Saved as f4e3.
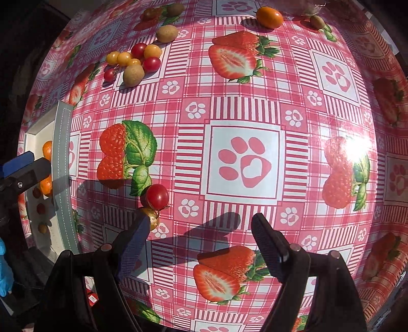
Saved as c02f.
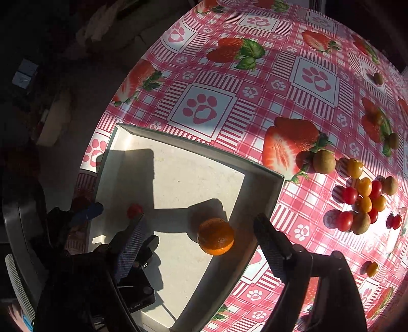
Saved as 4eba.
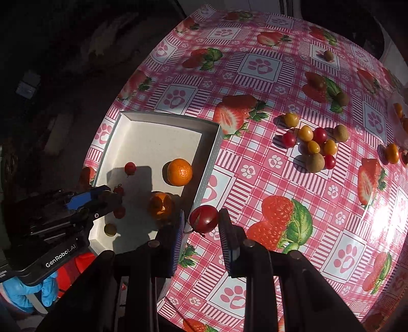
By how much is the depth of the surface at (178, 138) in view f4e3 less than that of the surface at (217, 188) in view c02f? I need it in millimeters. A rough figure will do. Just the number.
23
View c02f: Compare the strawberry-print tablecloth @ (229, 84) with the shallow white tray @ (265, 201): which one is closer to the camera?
shallow white tray
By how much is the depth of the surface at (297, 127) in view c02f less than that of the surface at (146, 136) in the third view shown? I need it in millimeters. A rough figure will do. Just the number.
123
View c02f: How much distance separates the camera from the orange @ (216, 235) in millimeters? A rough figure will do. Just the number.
132
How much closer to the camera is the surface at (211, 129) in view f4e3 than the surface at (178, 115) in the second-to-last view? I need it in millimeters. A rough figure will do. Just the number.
59
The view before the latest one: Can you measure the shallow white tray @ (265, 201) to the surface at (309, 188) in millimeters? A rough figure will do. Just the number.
54
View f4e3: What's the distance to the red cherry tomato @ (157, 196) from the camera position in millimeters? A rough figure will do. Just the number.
134
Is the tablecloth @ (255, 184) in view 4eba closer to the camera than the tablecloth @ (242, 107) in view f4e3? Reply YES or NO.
NO
